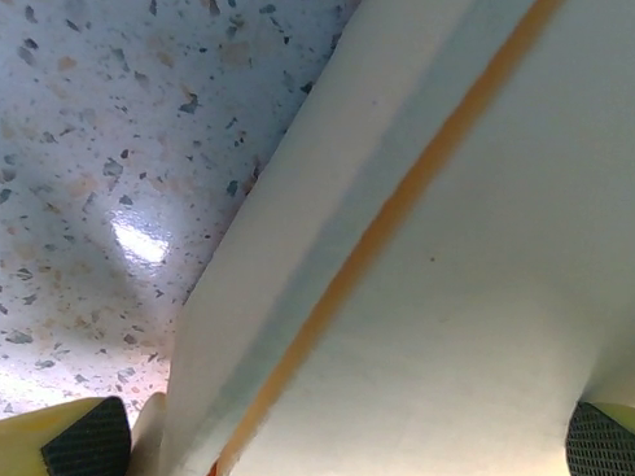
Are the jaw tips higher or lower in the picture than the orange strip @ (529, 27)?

Lower

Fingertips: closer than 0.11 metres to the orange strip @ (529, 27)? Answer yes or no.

Yes

